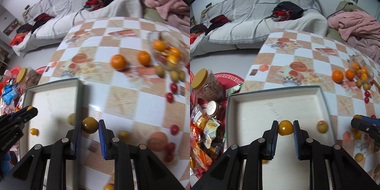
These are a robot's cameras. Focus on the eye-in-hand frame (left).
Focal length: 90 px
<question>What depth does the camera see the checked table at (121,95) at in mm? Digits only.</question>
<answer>191</answer>
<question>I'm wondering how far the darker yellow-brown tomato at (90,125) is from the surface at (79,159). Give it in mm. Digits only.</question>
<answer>125</answer>
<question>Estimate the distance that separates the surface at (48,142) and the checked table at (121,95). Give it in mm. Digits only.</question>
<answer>219</answer>
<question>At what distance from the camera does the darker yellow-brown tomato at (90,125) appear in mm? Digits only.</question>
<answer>108</answer>
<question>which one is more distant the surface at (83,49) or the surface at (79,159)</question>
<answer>surface at (83,49)</answer>
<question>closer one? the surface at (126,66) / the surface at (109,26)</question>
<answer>surface at (126,66)</answer>
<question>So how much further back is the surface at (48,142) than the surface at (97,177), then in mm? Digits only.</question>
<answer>56</answer>
